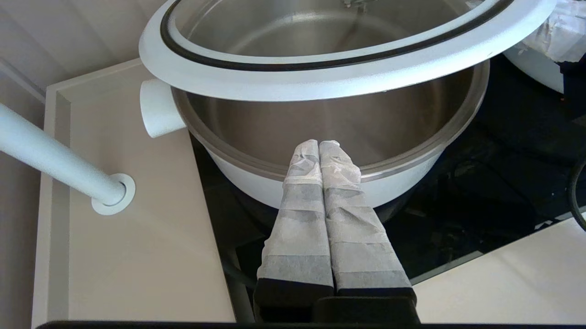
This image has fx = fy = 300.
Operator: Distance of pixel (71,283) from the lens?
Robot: About 0.324 metres from the camera.
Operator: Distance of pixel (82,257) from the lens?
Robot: About 0.337 metres from the camera.
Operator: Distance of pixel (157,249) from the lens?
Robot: About 0.339 metres from the camera.
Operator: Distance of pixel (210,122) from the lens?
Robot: About 0.349 metres from the camera.
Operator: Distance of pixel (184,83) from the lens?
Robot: About 0.186 metres from the camera.
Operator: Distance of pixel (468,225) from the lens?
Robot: About 0.326 metres from the camera.
